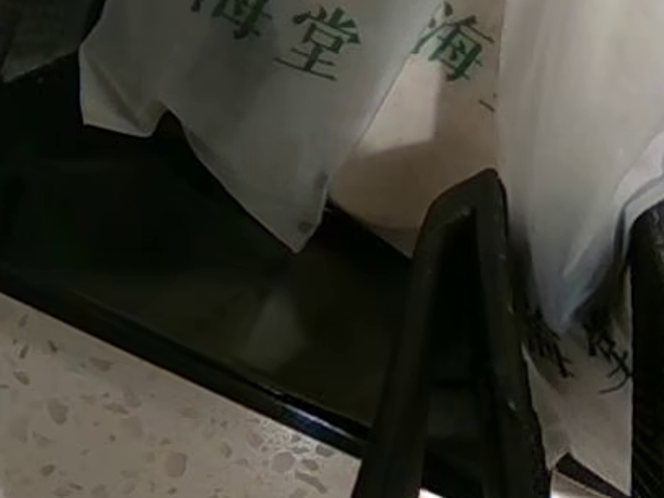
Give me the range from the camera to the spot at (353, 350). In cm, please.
About 13.3 cm

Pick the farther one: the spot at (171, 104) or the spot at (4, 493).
The spot at (4, 493)

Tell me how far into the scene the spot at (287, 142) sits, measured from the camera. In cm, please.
About 14.4 cm

